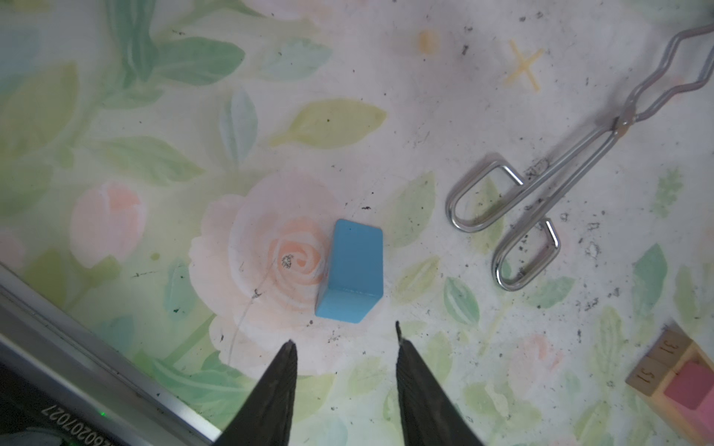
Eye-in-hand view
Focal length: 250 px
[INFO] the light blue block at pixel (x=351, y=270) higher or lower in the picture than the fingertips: higher
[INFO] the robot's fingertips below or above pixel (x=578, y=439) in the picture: above
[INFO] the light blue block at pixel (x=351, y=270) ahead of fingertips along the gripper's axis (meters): 0.040
